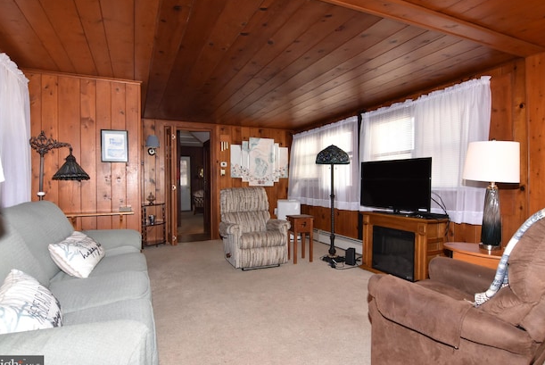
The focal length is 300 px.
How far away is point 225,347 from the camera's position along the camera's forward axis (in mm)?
2053

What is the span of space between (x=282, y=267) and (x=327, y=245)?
155 cm

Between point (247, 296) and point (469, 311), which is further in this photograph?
point (247, 296)

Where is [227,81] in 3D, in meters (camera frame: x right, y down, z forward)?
(-0.51, -1.14, 3.41)

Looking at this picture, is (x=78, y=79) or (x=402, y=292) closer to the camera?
(x=402, y=292)

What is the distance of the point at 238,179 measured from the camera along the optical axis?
6.06m

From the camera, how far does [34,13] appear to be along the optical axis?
201cm

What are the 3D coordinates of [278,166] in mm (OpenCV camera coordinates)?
(130, -344, 6451)

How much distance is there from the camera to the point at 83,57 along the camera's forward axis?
2.75m

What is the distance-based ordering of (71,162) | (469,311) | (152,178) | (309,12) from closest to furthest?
(469,311), (309,12), (71,162), (152,178)

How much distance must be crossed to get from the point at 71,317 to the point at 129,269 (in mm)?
652

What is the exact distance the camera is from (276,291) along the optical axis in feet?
10.2

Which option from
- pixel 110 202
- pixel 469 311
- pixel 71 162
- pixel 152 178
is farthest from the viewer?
pixel 152 178

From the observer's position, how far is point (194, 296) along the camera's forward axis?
2950 millimetres

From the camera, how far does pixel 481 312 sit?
51.9 inches

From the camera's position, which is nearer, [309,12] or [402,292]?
[402,292]

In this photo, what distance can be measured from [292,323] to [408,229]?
5.65 feet

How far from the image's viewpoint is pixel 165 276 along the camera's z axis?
357 centimetres

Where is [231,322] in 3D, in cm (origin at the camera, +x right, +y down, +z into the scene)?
(-33, 113, 242)

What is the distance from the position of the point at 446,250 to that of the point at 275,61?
2.75m

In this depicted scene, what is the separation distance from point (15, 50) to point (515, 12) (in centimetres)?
383

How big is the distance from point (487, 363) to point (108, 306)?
5.92ft

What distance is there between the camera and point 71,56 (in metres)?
2.73
